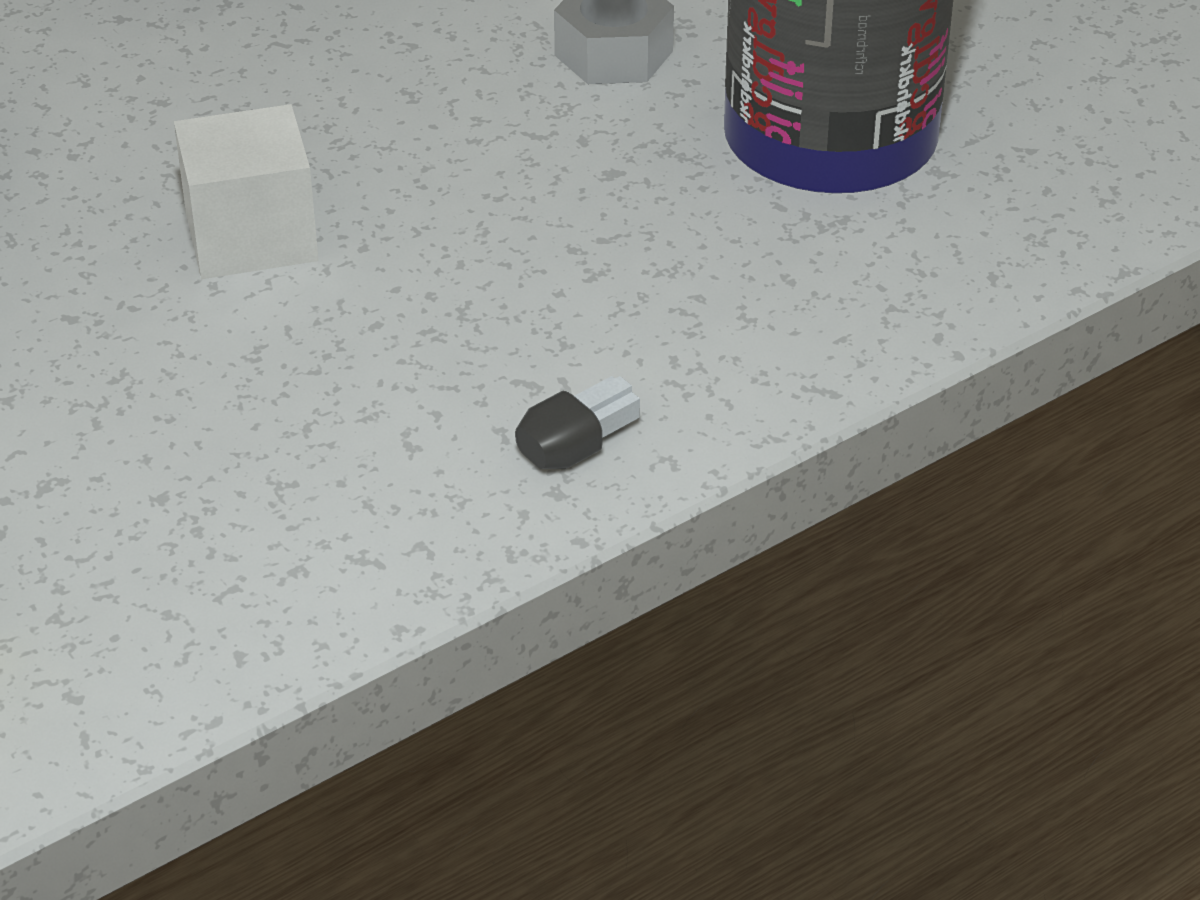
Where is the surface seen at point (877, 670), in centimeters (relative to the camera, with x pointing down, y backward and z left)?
(15.1, -181.7, -19.0)

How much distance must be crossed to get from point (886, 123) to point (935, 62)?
0.073ft

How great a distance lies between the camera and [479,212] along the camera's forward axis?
2.517 feet

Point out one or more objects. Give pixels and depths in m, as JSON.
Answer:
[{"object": "plug", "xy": [575, 423], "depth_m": 0.680}]

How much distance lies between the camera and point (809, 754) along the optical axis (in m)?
1.76

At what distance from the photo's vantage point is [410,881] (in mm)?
1683

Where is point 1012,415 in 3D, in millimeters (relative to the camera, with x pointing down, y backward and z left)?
(-10, -741, -115)

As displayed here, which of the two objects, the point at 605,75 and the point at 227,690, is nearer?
the point at 227,690

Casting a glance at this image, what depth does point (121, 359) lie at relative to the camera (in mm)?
719

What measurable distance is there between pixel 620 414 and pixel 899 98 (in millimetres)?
138

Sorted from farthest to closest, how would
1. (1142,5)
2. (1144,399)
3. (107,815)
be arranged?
(1144,399) > (1142,5) > (107,815)

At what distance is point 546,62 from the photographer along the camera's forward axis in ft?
2.70

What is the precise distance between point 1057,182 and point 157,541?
288mm

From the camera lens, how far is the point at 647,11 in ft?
2.68

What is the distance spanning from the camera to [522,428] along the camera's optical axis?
26.84 inches

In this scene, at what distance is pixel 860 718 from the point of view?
1785 millimetres

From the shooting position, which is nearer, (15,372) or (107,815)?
(107,815)

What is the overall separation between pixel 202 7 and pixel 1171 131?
12.04 inches
